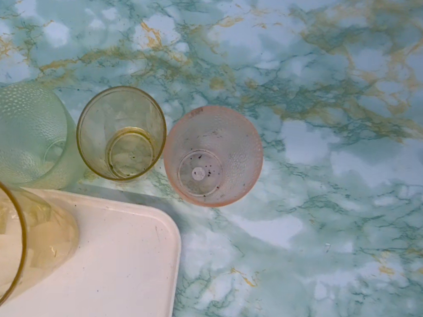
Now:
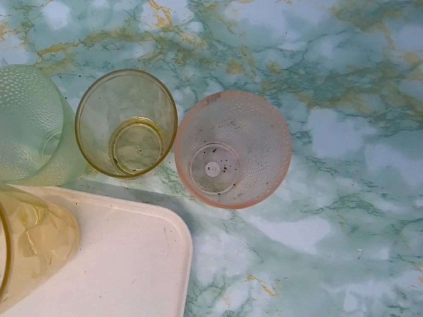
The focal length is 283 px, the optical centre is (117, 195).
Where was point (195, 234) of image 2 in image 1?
[183, 232]
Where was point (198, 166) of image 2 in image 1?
[186, 171]
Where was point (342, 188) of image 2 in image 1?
[311, 190]
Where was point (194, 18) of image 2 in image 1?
[180, 39]
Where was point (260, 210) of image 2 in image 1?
[241, 210]
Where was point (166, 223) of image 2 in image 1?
[157, 222]
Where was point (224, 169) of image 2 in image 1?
[208, 173]
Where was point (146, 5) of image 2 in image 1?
[138, 27]
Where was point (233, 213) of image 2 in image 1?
[216, 213]
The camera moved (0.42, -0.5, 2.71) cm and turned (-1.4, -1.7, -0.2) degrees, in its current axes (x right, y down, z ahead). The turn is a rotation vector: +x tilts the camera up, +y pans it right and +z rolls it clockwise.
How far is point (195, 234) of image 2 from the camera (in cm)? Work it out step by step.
Same point in image 1: (183, 232)
Lens distortion: small
Without the rotation = (183, 232) rotated by (1.4, 1.7, 0.2) degrees = (192, 225)
Parallax in y = 225 − 234 = -9 px, too small to triangulate
Estimated depth ≈ 26.3 cm
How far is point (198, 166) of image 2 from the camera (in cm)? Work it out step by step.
Same point in image 1: (186, 171)
Lens distortion: small
Without the rotation = (186, 171) rotated by (1.4, 1.7, 0.2) degrees = (195, 164)
Parallax in x = 195 − 198 = -3 px, too small to triangulate
Estimated depth ≈ 26.7 cm
